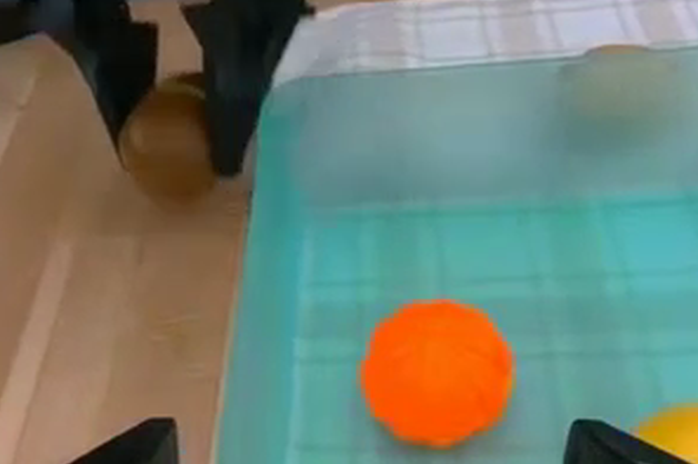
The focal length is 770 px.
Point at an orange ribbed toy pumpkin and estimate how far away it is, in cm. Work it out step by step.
Location: (437, 363)
Edge pixels: (361, 373), (510, 373)
Span in pixels = 510 - 361 = 149 px
Physical span ≈ 5.0 cm
Distance from the camera = focal length · physical span / span in pixels = 770 · 5.0 / 149 = 25.8 cm
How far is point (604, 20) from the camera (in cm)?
41.8
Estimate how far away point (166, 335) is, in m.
0.325
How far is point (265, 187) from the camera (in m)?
0.285
